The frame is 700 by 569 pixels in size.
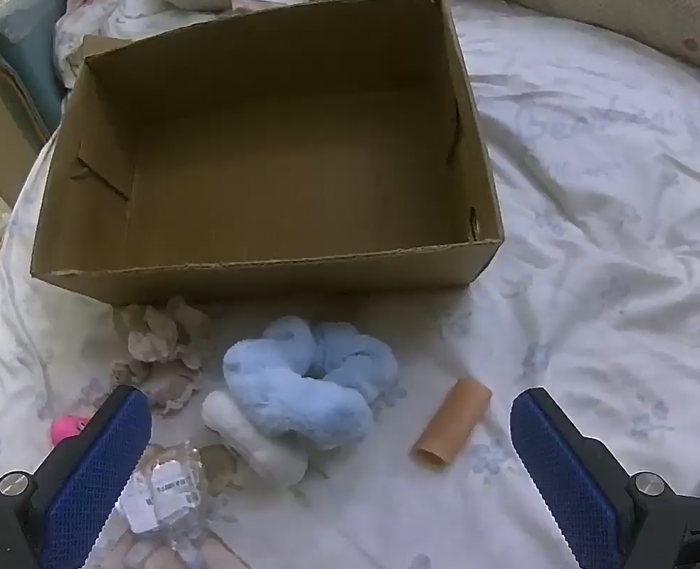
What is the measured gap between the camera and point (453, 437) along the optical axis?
0.221 metres

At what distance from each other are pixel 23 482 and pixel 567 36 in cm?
68.6

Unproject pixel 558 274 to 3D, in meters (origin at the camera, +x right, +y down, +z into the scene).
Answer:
(0.143, -0.006, 0.275)

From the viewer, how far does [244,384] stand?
20.0cm

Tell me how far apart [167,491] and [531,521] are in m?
0.199

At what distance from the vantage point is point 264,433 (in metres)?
0.191

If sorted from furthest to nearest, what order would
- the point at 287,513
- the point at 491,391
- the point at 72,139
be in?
the point at 72,139, the point at 491,391, the point at 287,513

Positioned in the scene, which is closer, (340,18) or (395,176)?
(340,18)

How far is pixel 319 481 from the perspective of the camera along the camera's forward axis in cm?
22.5

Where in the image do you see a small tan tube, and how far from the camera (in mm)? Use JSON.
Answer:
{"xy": [452, 421], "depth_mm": 226}

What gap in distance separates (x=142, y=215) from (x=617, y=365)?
37.4 centimetres

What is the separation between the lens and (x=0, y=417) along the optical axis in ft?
0.845

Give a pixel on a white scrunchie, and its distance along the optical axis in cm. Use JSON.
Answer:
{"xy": [257, 440], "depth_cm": 19.3}

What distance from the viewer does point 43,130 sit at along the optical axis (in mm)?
540

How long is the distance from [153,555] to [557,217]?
14.33 inches

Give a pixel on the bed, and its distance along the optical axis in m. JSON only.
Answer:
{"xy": [655, 273], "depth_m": 0.255}

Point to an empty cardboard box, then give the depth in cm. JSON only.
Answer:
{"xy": [264, 265], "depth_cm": 21.4}

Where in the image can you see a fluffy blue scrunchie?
(310, 380)

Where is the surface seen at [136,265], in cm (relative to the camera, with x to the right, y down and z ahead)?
(-17.2, -1.4, 32.4)

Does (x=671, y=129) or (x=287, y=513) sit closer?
(x=287, y=513)

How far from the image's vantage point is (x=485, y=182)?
0.717 feet

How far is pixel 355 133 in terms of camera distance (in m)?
0.334
